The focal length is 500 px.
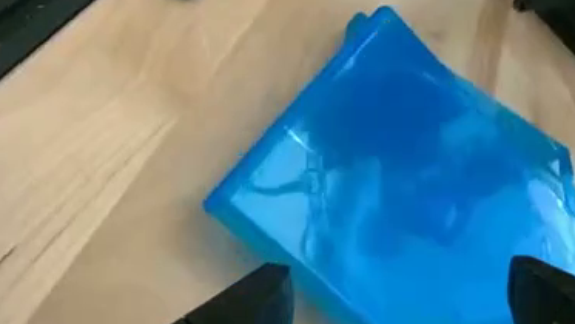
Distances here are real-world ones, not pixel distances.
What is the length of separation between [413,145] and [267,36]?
7.7cm

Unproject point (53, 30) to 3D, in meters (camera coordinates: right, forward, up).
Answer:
(-0.072, 0.169, 0.041)

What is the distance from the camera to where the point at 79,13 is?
7.02 inches

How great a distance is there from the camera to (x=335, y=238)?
162 mm

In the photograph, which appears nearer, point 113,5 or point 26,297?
point 26,297

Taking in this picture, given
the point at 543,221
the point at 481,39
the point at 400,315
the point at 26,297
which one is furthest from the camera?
the point at 481,39

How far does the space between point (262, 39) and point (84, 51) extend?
7.2 cm

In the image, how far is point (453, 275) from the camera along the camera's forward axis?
0.592 feet

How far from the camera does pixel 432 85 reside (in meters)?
0.222

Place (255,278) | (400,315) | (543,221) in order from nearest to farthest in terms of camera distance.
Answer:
(255,278)
(400,315)
(543,221)

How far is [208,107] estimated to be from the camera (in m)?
0.186

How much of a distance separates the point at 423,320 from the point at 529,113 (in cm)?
20.8

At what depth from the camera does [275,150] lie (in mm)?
164

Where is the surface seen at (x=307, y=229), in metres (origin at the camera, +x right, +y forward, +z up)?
(0.007, 0.158, -0.021)

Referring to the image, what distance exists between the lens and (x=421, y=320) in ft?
0.540

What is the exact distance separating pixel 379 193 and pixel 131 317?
3.59 inches

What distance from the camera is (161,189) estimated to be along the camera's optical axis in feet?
0.536

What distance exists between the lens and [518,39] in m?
0.352

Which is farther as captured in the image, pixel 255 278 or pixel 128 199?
pixel 128 199

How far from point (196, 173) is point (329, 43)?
0.330 ft

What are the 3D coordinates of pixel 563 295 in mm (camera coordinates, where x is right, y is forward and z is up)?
(46, 77, -22)

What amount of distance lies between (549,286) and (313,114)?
111 mm
